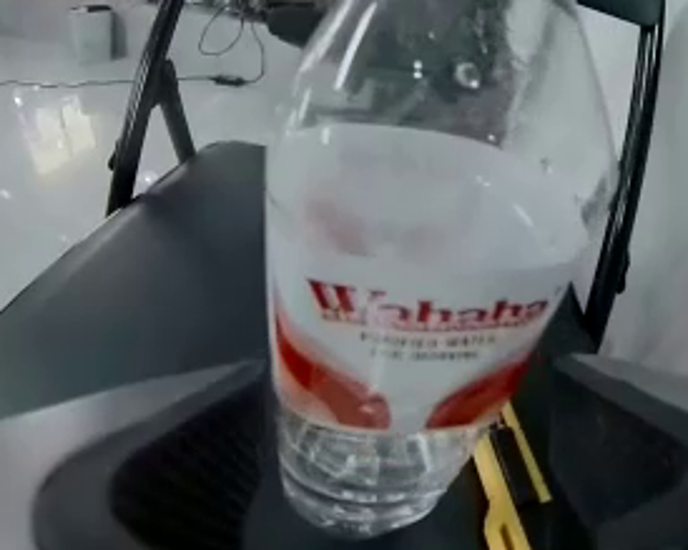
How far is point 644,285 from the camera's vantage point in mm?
368

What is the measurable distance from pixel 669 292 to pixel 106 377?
49.9cm

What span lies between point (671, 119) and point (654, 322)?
23.8 cm

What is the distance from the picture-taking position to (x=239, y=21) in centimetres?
135.8

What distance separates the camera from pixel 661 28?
0.658 ft

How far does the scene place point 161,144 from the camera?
1152 millimetres

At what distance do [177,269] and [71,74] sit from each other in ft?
6.145

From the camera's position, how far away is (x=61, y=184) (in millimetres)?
946

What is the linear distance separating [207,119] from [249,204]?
1.162 meters

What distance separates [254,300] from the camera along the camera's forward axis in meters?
0.260

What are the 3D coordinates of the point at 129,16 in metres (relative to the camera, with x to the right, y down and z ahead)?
(-1.120, -1.199, 1.505)

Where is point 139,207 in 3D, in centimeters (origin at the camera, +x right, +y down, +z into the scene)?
(-17.5, -5.1, 30.7)

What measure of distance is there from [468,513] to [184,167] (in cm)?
36.3

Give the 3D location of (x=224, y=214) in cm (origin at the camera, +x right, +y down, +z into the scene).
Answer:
(-10.1, -4.8, 31.5)

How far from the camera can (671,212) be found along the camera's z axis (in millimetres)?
316

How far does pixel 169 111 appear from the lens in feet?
1.134

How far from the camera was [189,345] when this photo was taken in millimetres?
229

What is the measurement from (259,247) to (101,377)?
142 millimetres
